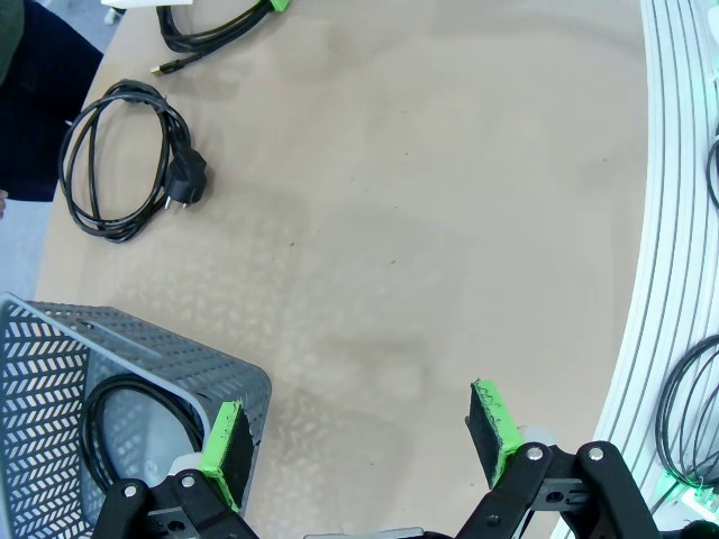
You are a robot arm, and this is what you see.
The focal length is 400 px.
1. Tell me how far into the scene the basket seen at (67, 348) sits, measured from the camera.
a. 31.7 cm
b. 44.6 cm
a
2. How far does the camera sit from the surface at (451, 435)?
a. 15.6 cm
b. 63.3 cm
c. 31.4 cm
c
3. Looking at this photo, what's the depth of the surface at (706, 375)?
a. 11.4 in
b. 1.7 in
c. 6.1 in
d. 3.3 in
a
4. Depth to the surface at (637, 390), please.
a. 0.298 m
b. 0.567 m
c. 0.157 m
a
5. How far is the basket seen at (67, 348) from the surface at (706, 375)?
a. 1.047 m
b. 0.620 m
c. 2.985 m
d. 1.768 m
b
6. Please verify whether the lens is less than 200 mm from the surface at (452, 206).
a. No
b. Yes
a
